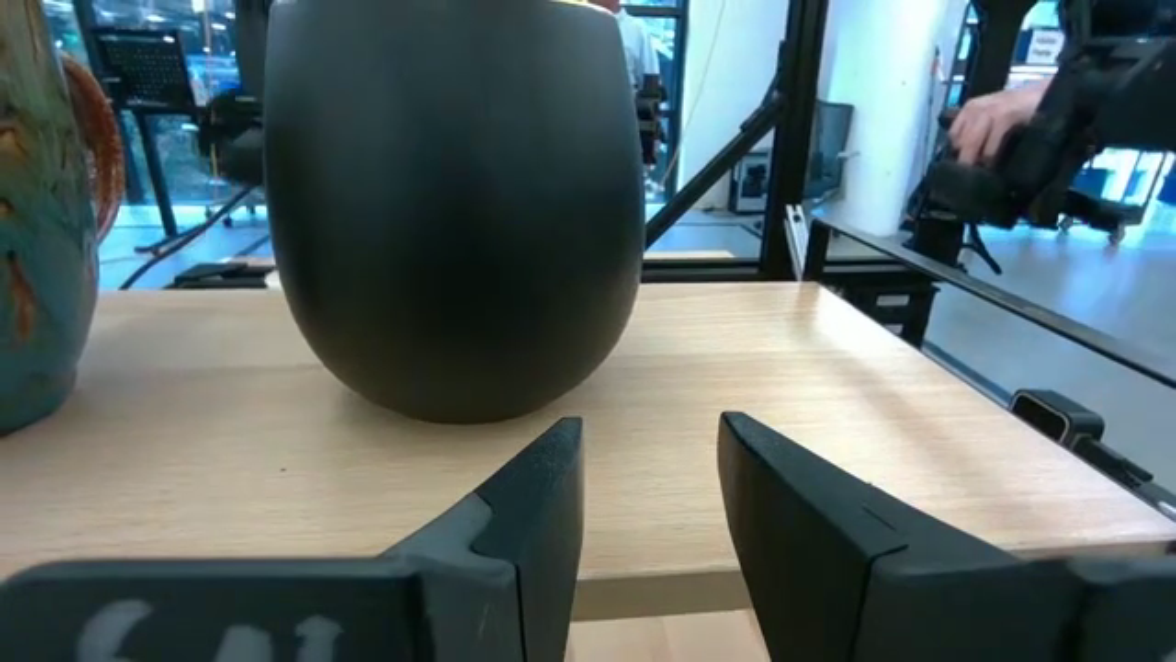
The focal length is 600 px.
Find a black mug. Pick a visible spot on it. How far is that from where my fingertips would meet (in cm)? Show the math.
Where the fingertips would meet: pixel (649, 441), depth ≈ 11.0 cm
Black mug: pixel (456, 205), depth ≈ 13.6 cm
Forward = object depth − fingertip depth = 13.6 − 11.0 = 2.6 cm
Right of the fingertips ≈ -4.1 cm
Down from the fingertips ≈ -4.9 cm
Straight-line distance = √(forward² + right² + down²) = √(2.6² + (-4.1)² + (-4.9)²) = 6.9 cm
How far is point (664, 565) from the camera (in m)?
0.128
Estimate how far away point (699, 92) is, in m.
3.888
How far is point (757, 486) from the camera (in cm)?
8.5
